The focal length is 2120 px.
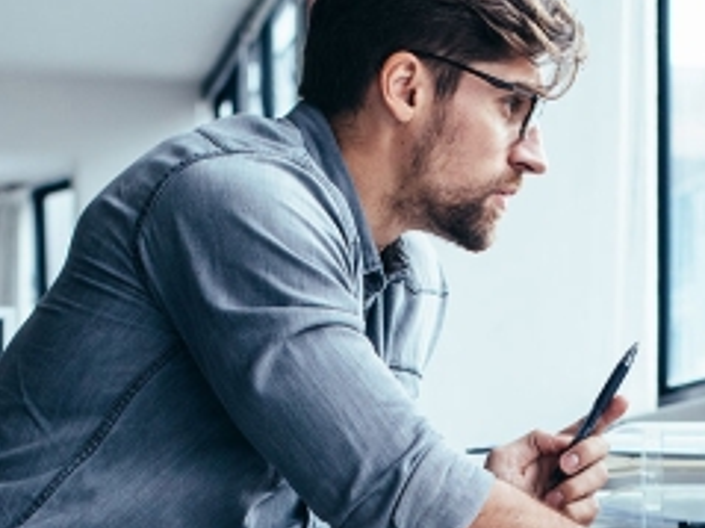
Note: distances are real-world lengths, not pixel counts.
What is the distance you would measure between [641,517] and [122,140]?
7167mm

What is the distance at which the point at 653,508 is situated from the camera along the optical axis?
7.60ft

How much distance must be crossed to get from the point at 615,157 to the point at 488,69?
2163 millimetres

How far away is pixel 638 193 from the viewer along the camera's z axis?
4.08 m

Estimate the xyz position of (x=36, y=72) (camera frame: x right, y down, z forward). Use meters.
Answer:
(-1.35, -0.82, 9.18)

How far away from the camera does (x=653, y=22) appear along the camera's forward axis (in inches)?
162

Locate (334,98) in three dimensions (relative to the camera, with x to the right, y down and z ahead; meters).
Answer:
(-0.01, -0.14, 1.84)

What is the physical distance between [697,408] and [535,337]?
51 centimetres

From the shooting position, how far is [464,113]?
5.94 feet

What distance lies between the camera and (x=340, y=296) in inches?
61.6

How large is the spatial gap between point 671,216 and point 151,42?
4.78 metres

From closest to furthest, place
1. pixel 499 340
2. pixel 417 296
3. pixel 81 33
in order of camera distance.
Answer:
pixel 417 296
pixel 499 340
pixel 81 33

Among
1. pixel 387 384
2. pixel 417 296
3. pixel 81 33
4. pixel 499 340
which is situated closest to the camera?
pixel 387 384

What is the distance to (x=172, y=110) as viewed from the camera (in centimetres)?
929

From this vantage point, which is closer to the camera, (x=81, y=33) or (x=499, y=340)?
(x=499, y=340)

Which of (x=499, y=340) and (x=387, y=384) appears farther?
(x=499, y=340)

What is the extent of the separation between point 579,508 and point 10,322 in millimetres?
1392

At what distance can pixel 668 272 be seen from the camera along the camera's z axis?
4137 mm

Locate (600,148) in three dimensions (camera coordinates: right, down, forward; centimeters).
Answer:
(46, -21, 393)

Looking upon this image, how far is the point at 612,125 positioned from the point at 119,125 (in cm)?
559

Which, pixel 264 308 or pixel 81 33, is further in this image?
pixel 81 33

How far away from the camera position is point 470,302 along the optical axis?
3.92 metres

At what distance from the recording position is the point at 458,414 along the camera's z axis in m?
3.93
